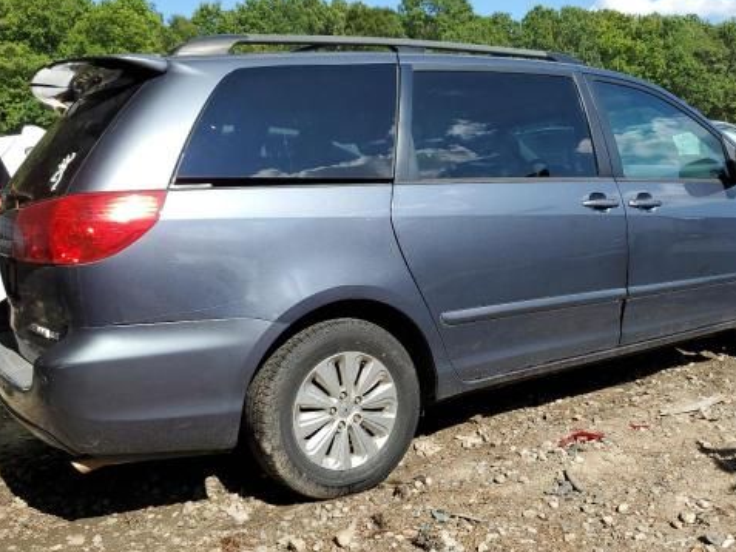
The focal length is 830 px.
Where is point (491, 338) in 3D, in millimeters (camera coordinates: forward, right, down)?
(3838, 572, 290)

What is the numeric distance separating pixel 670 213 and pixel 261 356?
2.43 metres

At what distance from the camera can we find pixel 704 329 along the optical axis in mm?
4765

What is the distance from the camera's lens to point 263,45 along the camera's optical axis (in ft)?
12.6

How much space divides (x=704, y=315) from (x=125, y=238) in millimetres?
3294

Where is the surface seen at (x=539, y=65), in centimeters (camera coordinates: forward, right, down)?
(423, 88, -108)

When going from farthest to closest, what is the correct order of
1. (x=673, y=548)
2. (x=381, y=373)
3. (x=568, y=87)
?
(x=568, y=87), (x=381, y=373), (x=673, y=548)

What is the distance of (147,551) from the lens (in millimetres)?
3258

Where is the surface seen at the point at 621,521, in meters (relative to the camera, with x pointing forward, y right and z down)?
(3.23, 1.00, 0.97)

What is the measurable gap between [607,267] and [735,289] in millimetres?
1176

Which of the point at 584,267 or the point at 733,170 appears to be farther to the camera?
the point at 733,170

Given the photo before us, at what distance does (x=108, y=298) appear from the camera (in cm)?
299

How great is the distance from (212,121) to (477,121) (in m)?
1.30

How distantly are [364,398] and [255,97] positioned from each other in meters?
1.32

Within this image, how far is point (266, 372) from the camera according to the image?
3295mm

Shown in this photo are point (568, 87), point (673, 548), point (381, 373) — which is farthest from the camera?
point (568, 87)

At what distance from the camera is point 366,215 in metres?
3.45

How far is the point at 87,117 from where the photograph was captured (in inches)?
136

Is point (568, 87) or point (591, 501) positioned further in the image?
point (568, 87)

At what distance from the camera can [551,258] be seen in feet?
12.9

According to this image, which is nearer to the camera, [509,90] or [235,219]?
[235,219]

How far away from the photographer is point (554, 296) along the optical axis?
399 cm

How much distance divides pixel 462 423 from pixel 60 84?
258cm
